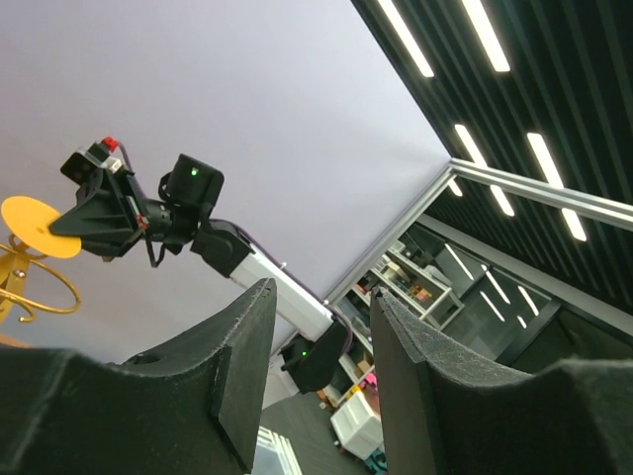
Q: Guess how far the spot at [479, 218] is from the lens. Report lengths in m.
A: That's 4.527 m.
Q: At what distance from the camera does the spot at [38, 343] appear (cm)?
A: I'd estimate 78.3 cm.
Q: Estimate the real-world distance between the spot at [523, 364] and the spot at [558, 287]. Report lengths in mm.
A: Best guess: 889 mm.
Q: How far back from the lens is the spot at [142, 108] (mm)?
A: Maybe 705 mm.
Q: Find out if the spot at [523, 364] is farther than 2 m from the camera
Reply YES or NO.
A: YES
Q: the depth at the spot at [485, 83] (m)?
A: Close to 2.595 m.
